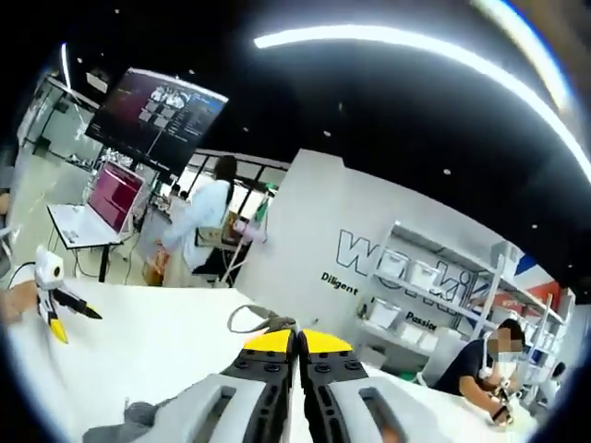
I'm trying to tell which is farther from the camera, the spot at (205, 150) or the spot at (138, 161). the spot at (205, 150)
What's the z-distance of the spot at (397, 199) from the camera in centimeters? 252 cm
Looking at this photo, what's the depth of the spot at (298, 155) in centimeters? 300 cm
